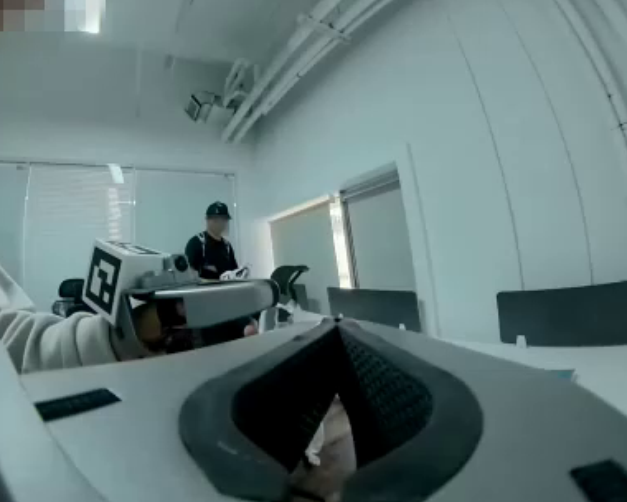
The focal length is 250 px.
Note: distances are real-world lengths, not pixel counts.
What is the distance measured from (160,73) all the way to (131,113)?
668 millimetres

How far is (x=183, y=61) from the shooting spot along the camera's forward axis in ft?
8.234

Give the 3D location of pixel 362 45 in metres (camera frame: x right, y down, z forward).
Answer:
(0.348, -1.538, 1.447)

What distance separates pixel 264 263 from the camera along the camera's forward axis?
3.063 meters

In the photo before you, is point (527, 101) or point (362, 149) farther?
point (362, 149)

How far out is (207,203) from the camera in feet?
9.115

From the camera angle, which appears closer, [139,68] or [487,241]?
[487,241]

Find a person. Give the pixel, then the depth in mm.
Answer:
[213, 243], 1819 mm

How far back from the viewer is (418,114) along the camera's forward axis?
3.980 feet

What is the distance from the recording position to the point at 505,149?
34.89 inches

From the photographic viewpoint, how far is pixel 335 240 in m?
2.151

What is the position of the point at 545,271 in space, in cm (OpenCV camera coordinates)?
(99.2, 14.0, 83.8)

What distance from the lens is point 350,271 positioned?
2080 mm

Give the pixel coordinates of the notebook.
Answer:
(561,374)

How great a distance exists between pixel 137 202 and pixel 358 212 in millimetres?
2335

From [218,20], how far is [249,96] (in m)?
0.959

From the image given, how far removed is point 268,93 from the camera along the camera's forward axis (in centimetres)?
208.6

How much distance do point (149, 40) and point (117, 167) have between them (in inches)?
57.98
